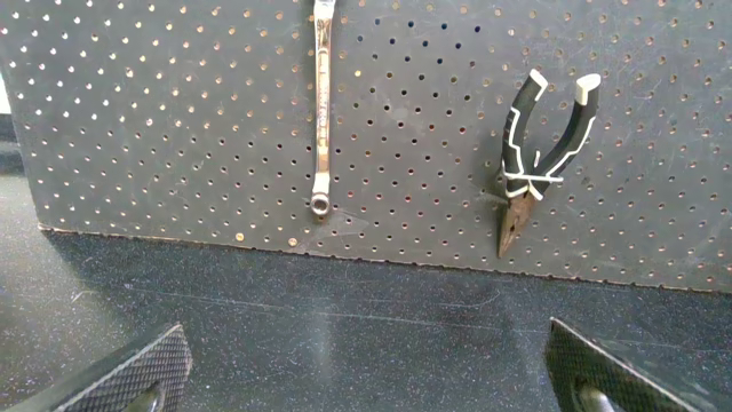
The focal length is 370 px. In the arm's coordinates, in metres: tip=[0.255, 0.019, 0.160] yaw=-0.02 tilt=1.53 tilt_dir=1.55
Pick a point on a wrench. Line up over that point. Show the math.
Wrench: at (323, 103)
Going straight down, the gripper lands: below the image
Offset right in the image ≈ -0.044 m
Offset up in the image ≈ 0.237 m
Image right, in the arm's axes = (cos(yaw), sin(yaw)) = (cos(-0.02), sin(-0.02)) = (1.000, -0.020)
Image up, in the arm's axes = (-sin(yaw), cos(yaw)) = (0.020, 1.000)
Move = offset right * image right + offset up * image up = -0.044 * (1.000, -0.020) + 0.237 * (0.020, 1.000) = (-0.039, 0.238) m
New position = tip + move = (0.255, 0.019) + (-0.039, 0.238) = (0.216, 0.257) m
Length of the move = sqrt((-0.039)^2 + 0.238^2) = 0.241 m
Lined up already (within 0.02 m)? 0.241 >= 0.02, so no
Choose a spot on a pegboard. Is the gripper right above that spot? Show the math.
Pegboard: at (172, 136)
Going straight down, the gripper lands: below the image
Offset right in the image ≈ -0.180 m
Offset up in the image ≈ 0.241 m
Image right, in the arm's axes = (cos(yaw), sin(yaw)) = (cos(-0.02), sin(-0.02)) = (1.000, -0.020)
Image up, in the arm's axes = (-sin(yaw), cos(yaw)) = (0.020, 1.000)
Move = offset right * image right + offset up * image up = -0.180 * (1.000, -0.020) + 0.241 * (0.020, 1.000) = (-0.175, 0.245) m
New position = tip + move = (0.255, 0.019) + (-0.175, 0.245) = (0.080, 0.264) m
Length of the move = sqrt((-0.175)^2 + 0.245^2) = 0.301 m
Lined up (within 0.02 m)? 0.301 >= 0.02, so no
